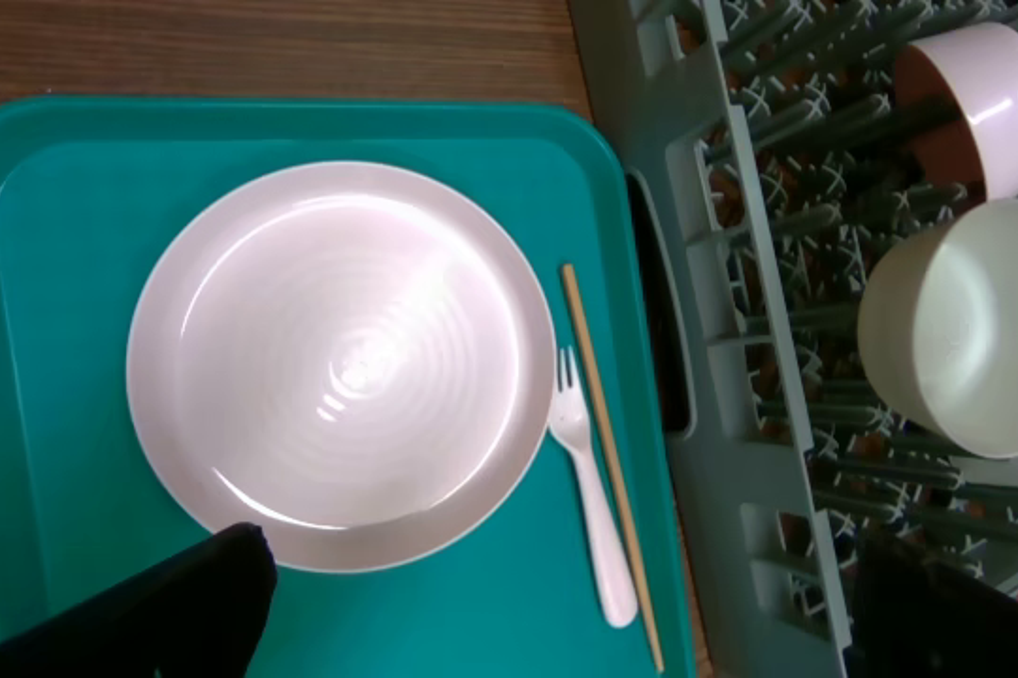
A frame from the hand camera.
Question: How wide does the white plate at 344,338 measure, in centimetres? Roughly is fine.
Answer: 18 cm

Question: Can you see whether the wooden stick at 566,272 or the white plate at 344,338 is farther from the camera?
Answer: the wooden stick

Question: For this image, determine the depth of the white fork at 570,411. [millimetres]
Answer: 332 mm

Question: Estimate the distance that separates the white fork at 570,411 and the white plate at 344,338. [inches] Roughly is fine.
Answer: 5 in

